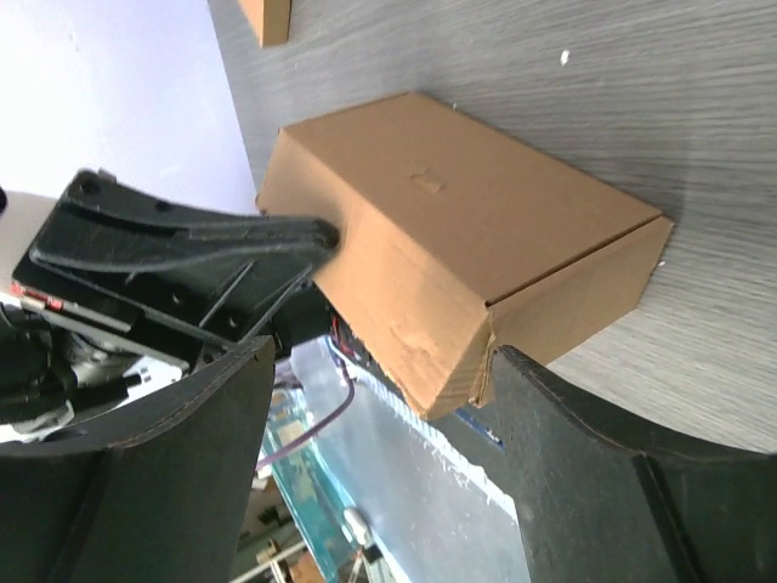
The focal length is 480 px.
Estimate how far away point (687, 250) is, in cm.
18.3
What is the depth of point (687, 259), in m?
0.184
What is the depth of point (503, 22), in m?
0.223
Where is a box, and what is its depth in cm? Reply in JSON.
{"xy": [481, 245], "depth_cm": 17.1}
